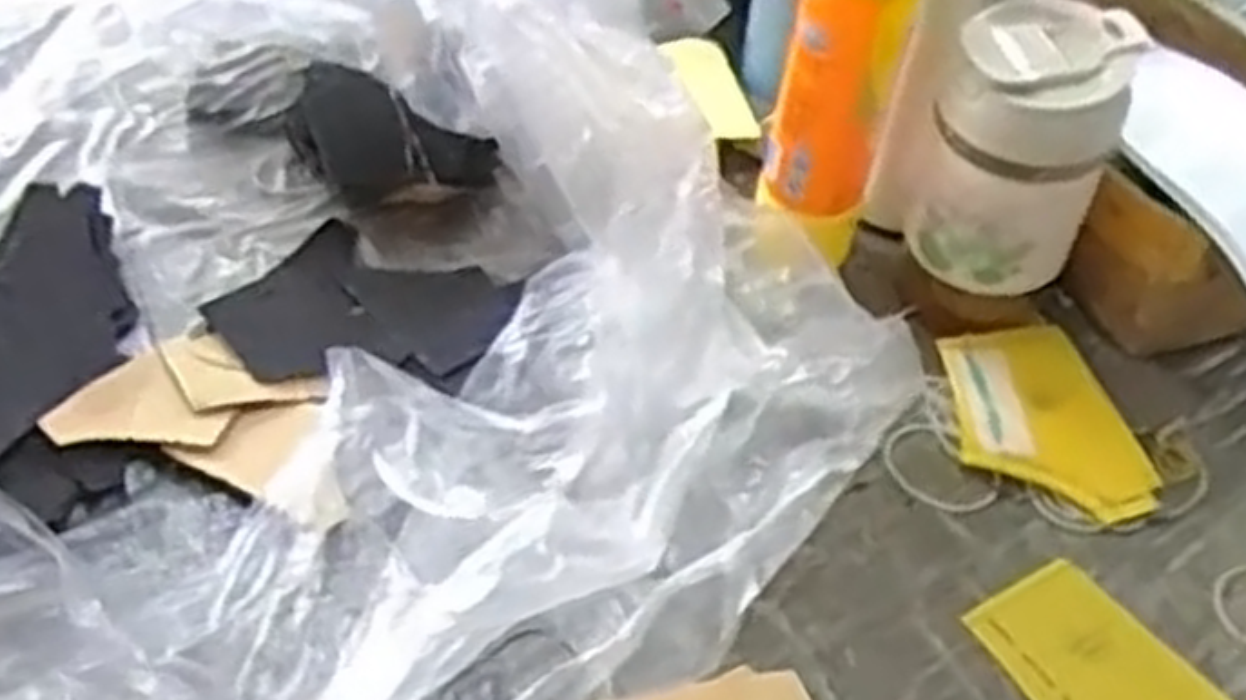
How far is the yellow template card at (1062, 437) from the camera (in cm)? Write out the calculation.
Edges: (978, 334), (1105, 526)
Real span ≈ 11.1 cm
Span in the image = √((1105 - 978)² + (526 - 334)²) = 230 px
Focal length ≈ 1410 px
Depth = focal length · real span / span in the image = 1410 · 11.1 / 230 = 68.0 cm
